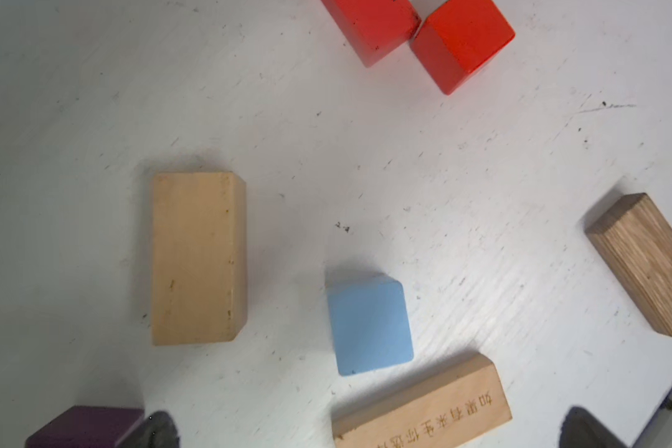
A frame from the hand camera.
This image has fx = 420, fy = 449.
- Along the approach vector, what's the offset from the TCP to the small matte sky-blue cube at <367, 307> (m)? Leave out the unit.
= 0.064
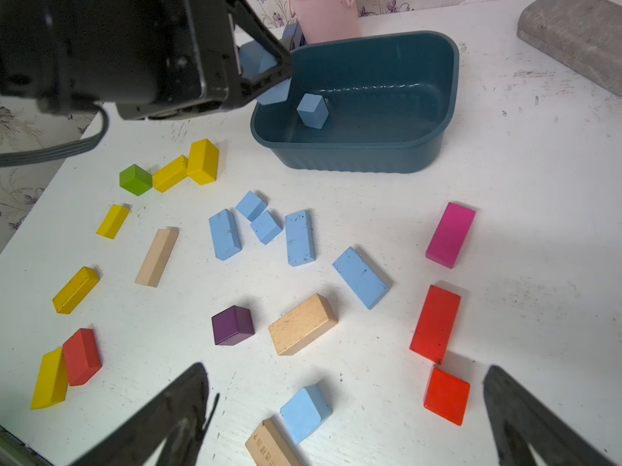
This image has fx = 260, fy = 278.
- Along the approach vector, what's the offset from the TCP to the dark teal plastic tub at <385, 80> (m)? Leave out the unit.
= 0.361
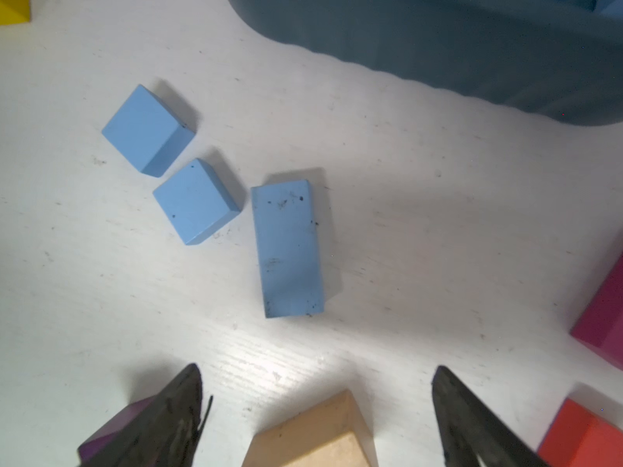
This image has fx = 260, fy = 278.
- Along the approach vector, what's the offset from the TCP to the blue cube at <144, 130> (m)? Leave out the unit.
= 0.072
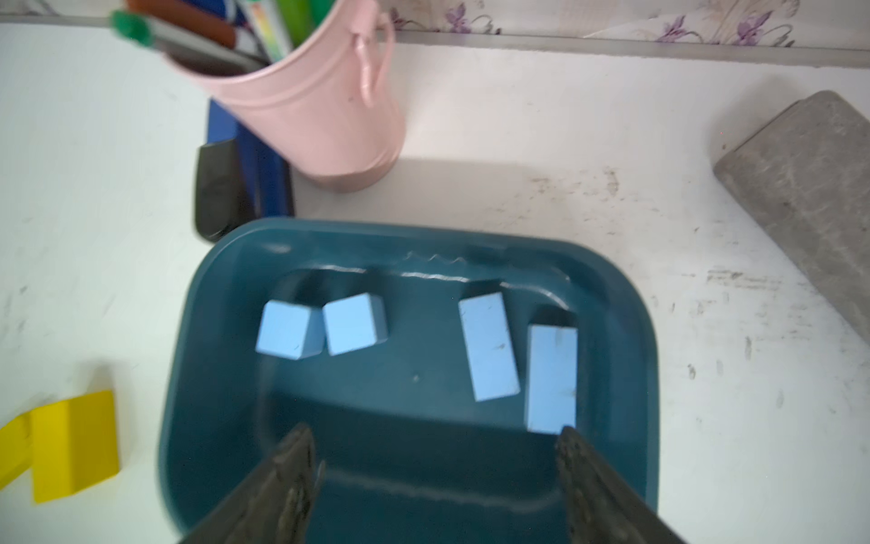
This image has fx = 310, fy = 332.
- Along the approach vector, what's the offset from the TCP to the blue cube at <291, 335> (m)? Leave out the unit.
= 0.093
